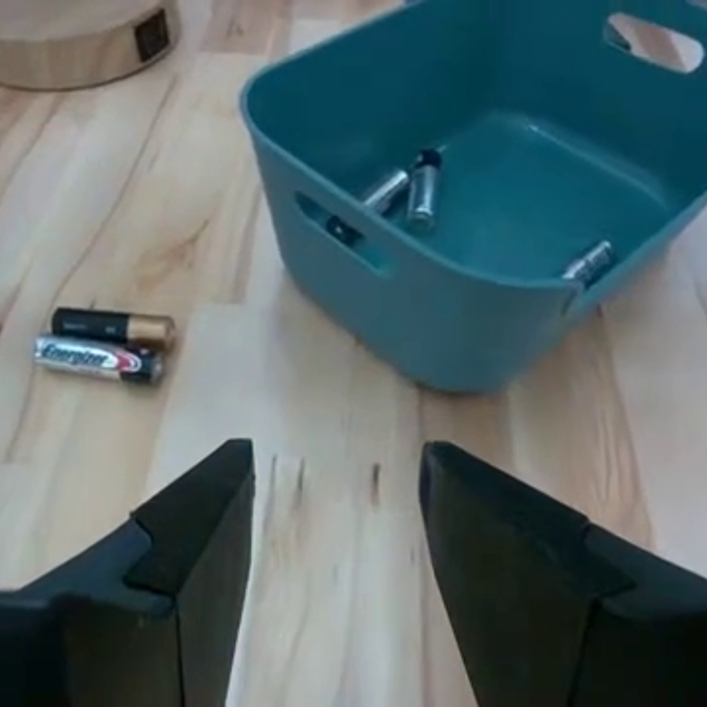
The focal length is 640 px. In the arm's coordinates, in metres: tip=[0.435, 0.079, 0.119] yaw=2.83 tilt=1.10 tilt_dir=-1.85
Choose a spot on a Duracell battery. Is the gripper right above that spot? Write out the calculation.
Duracell battery: pixel (130, 330)
Where the gripper would land: (341, 667)
Error right in the picture ≈ -0.075 m
Error up in the picture ≈ 0.119 m
Picture right, in the arm's axes = (cos(yaw), sin(yaw)) = (cos(2.83), sin(2.83)) = (-0.952, 0.307)
Picture up, in the arm's axes = (-sin(yaw), cos(yaw)) = (-0.307, -0.952)
Move = error right × picture right + error up × picture up = -0.075 × (-0.952, 0.307) + 0.119 × (-0.307, -0.952) = (0.035, -0.136) m
Goal = tip + move = (0.435, 0.079) + (0.035, -0.136) = (0.470, -0.057) m
Length of the move = √(0.035² + (-0.136)²) = 0.140 m
Lined up (within 0.02 m)? 0.140 ≥ 0.02, so no
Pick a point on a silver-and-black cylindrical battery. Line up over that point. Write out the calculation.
Silver-and-black cylindrical battery: pixel (83, 356)
Where the gripper would land: (341, 667)
Error right in the picture ≈ -0.093 m
Error up in the picture ≈ 0.108 m
Picture right, in the arm's axes = (cos(yaw), sin(yaw)) = (cos(2.83), sin(2.83)) = (-0.952, 0.307)
Picture up, in the arm's axes = (-sin(yaw), cos(yaw)) = (-0.307, -0.952)
Move = error right × picture right + error up × picture up = -0.093 × (-0.952, 0.307) + 0.108 × (-0.307, -0.952) = (0.055, -0.131) m
Goal = tip + move = (0.435, 0.079) + (0.055, -0.131) = (0.490, -0.052) m
Length of the move = √(0.055² + (-0.131)²) = 0.142 m
Lined up to begin with (within 0.02 m)? 0.142 ≥ 0.02, so no
